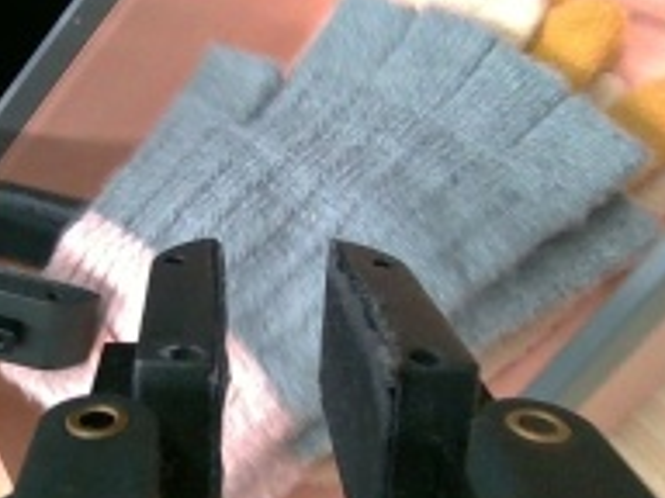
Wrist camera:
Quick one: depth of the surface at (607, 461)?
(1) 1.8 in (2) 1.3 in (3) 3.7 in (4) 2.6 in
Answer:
(4)
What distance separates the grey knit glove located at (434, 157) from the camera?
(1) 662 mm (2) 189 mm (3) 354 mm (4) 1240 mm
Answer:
(2)
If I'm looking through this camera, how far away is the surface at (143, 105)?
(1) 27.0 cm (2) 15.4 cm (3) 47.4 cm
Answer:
(1)
